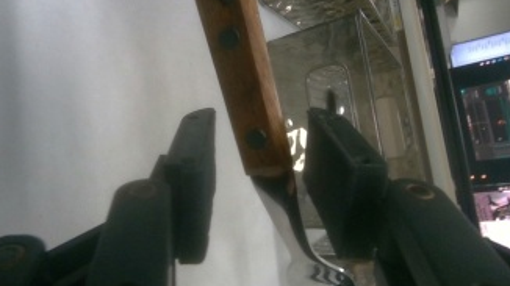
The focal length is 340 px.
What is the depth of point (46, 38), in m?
0.122
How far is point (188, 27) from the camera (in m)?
0.197
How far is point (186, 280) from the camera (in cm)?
15.9
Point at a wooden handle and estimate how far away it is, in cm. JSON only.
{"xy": [230, 19], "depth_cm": 8.1}
